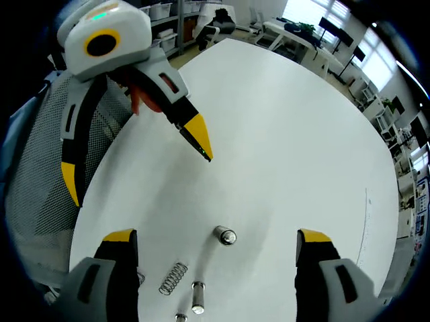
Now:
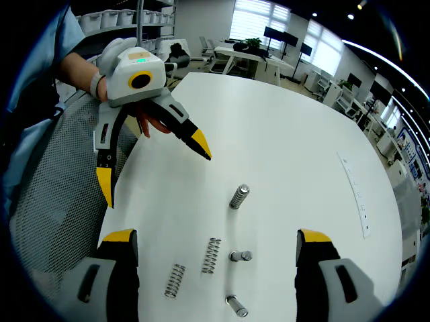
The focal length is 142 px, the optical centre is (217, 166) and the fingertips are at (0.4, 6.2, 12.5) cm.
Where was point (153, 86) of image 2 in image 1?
[124, 51]
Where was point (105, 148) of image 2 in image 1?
[69, 138]
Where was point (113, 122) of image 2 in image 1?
[81, 102]
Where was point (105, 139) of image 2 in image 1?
[70, 125]
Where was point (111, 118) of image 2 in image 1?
[80, 97]
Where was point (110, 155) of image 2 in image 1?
[75, 148]
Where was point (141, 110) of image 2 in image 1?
[128, 78]
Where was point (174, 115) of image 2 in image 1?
[163, 90]
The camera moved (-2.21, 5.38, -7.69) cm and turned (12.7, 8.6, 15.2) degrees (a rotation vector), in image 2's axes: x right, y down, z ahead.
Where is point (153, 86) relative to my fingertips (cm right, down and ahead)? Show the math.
Match in image 1: (124, 51)
Lens distortion: too large to triangulate
Depth ≈ 14.6 cm
Right of the camera ≈ -8.1 cm
Down from the camera ≈ -10.0 cm
From the fingertips = (right, down, depth) - fingertips = (-8.1, -10.0, 14.6) - (0.4, 6.2, 12.5) = (-8.5, -16.2, 2.1) cm
Between the fingers? no
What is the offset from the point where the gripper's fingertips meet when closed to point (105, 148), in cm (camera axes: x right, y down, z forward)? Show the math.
Match in image 1: (69, 138)
Lens distortion: too large to triangulate
Depth ≈ 13.1 cm
Right of the camera ≈ -13.5 cm
Down from the camera ≈ -2.1 cm
From the fingertips = (right, down, depth) - fingertips = (-13.5, -2.1, 13.1) - (0.4, 6.2, 12.5) = (-13.9, -8.3, 0.6) cm
Between the fingers? no
